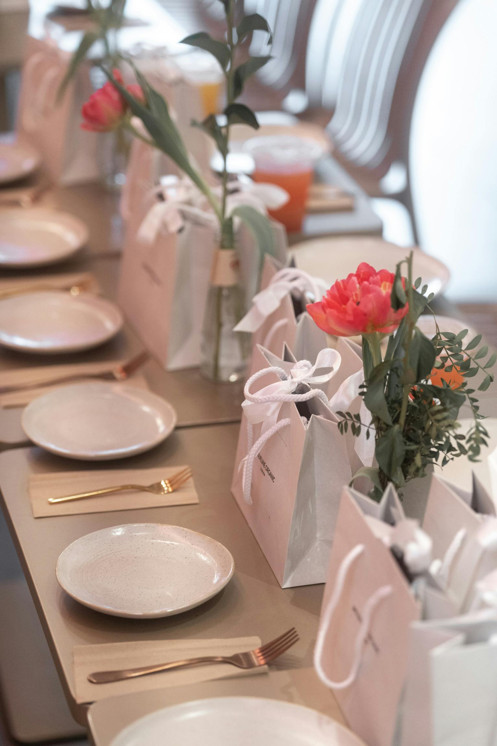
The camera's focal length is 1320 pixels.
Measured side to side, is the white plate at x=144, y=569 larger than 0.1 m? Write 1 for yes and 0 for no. 1
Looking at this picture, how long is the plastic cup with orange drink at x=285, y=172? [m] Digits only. 0.15
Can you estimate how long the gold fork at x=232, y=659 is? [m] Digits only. 0.18
